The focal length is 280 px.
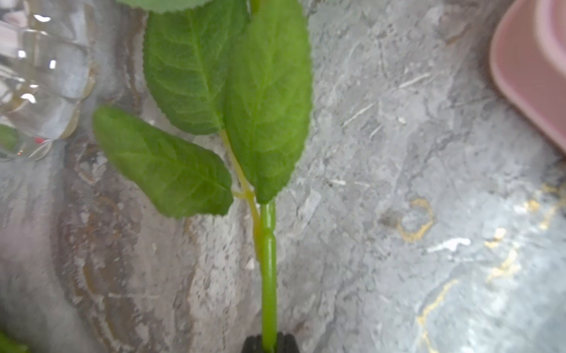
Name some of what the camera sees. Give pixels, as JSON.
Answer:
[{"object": "stem", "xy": [268, 277]}]

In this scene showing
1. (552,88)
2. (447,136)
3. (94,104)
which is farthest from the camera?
(94,104)

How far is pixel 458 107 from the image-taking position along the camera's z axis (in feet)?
0.314

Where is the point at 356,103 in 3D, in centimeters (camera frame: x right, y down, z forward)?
(2.5, -2.4, 10.2)

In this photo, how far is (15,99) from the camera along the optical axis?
0.340 ft

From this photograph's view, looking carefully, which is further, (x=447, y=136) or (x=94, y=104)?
(x=94, y=104)

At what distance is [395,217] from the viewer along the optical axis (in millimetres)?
100

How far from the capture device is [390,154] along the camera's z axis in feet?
0.327

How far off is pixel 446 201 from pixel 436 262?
0.020 meters

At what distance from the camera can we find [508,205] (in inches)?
3.68

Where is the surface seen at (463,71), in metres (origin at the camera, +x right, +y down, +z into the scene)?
(0.058, -0.032, 0.095)

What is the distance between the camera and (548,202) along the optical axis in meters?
0.091

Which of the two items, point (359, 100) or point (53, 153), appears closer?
point (359, 100)

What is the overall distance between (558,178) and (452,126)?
0.033 metres

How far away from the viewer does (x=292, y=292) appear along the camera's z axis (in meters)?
0.106

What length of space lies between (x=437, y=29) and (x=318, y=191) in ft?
0.209

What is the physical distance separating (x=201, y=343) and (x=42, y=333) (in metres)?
0.086

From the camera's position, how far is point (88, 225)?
4.86 inches
